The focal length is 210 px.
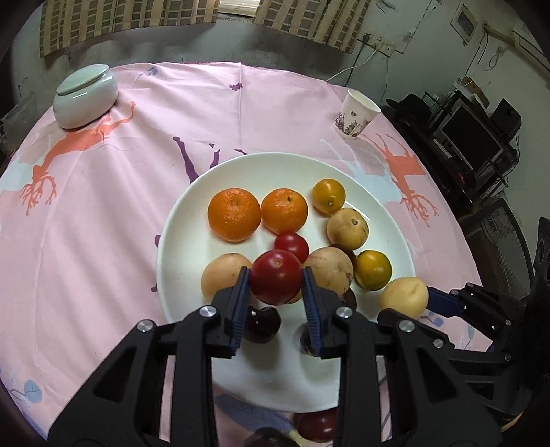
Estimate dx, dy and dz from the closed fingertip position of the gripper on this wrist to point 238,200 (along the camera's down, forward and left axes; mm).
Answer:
(-49, 41, 30)

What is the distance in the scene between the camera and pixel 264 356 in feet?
0.470

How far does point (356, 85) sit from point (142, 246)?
4.068 ft

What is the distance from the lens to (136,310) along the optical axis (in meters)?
0.138

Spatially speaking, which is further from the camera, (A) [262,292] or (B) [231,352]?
(A) [262,292]

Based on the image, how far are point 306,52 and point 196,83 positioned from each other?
759 millimetres

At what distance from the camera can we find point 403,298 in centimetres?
13.7

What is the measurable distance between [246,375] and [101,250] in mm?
172

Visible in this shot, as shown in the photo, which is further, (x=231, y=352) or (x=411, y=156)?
(x=411, y=156)

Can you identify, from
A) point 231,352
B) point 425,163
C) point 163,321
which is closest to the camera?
point 231,352

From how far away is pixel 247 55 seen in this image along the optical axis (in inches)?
30.18

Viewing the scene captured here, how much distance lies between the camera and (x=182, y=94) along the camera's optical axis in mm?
310

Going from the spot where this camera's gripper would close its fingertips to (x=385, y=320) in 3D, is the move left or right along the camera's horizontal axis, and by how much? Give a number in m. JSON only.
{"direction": "right", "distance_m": 0.060}

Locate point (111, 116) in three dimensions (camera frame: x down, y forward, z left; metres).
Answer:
(-0.175, 0.248, 0.279)

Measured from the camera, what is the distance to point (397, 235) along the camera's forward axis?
22.5 cm

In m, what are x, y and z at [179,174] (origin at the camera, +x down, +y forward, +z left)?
(-0.050, 0.224, 0.110)

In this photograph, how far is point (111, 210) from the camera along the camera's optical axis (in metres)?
0.173

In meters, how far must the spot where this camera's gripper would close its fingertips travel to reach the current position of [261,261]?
0.017

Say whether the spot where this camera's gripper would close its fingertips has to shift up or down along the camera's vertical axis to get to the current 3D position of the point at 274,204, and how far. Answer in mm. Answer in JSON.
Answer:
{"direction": "up", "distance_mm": 47}

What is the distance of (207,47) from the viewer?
2.242 feet

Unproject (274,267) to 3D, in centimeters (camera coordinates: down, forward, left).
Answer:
(2.7, 11.4, 0.0)

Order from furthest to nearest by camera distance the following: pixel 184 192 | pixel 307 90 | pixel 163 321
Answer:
pixel 307 90 → pixel 184 192 → pixel 163 321

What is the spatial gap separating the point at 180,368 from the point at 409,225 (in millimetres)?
335

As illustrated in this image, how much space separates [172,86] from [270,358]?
45.6cm

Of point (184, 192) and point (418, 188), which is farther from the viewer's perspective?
point (418, 188)

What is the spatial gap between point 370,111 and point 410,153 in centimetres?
18.0

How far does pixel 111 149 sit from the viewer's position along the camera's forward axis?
0.210 m
